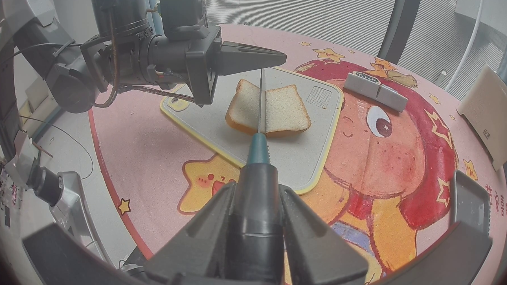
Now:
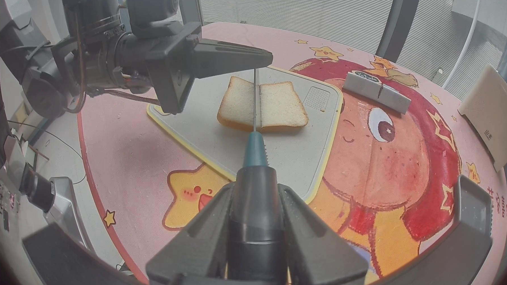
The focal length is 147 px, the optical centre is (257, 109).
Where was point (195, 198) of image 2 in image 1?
[208, 184]
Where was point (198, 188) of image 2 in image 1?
[212, 176]
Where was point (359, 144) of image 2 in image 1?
[358, 139]
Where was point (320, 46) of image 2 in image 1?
[322, 48]
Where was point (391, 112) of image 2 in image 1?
[389, 110]
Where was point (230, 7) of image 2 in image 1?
[235, 9]
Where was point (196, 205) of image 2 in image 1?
[209, 191]
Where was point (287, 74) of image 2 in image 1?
[292, 74]
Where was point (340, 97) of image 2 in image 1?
[340, 96]
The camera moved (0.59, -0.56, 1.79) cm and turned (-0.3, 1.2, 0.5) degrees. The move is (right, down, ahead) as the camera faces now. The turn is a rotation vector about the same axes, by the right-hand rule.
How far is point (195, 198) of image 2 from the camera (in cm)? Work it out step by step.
Match in image 1: (208, 184)
Lens distortion: too large to triangulate
Estimated depth ~ 11.5 cm
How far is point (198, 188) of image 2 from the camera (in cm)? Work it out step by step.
Match in image 1: (212, 176)
Lens distortion: too large to triangulate
Estimated depth ~ 12.2 cm
